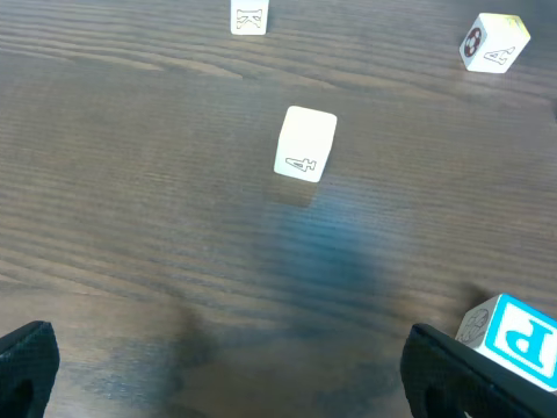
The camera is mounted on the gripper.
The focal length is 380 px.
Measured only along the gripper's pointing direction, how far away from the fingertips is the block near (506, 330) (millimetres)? 49 mm
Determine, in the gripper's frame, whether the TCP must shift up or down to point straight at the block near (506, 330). Down
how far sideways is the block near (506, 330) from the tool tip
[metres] Right: 0.119 m
